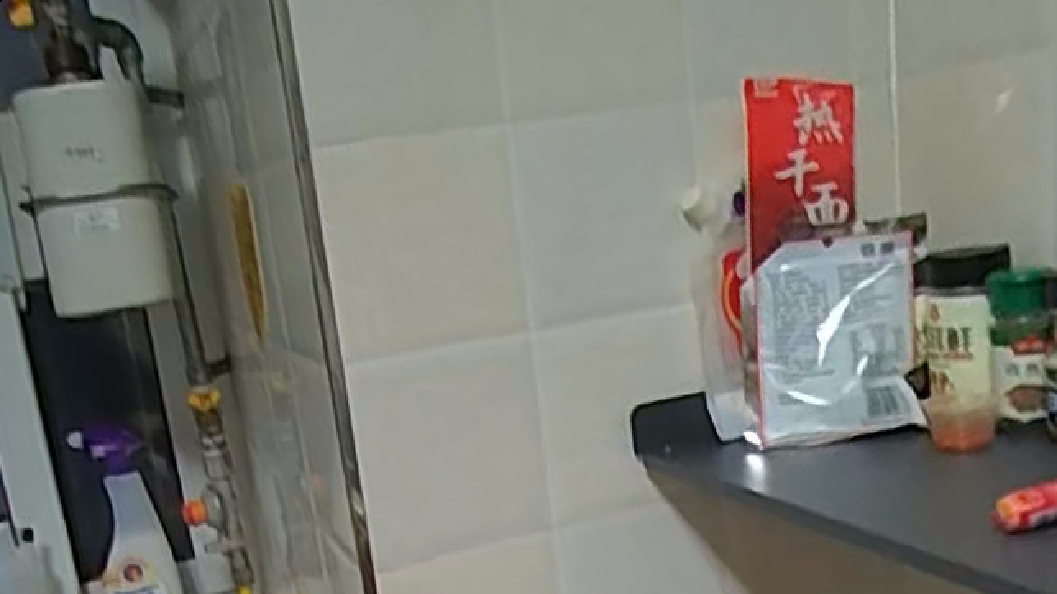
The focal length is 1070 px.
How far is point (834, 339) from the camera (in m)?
0.77
